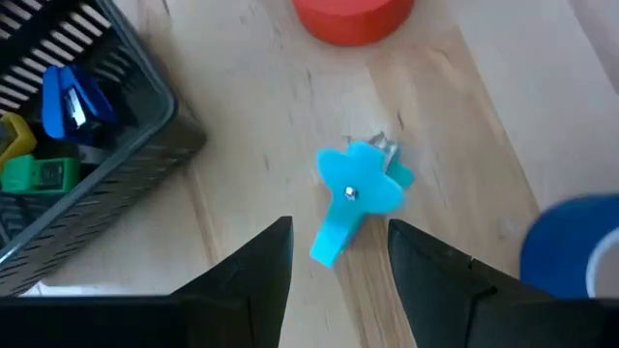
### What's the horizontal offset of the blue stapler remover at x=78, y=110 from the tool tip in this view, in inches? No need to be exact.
For the blue stapler remover at x=78, y=110: 5 in left.

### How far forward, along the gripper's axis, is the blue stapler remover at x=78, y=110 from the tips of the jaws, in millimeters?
Roughly 61 mm.

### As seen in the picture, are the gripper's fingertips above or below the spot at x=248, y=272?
In the picture, the gripper's fingertips are above the spot at x=248, y=272.

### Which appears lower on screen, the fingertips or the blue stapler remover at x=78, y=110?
In the image, the fingertips appear lower than the blue stapler remover at x=78, y=110.

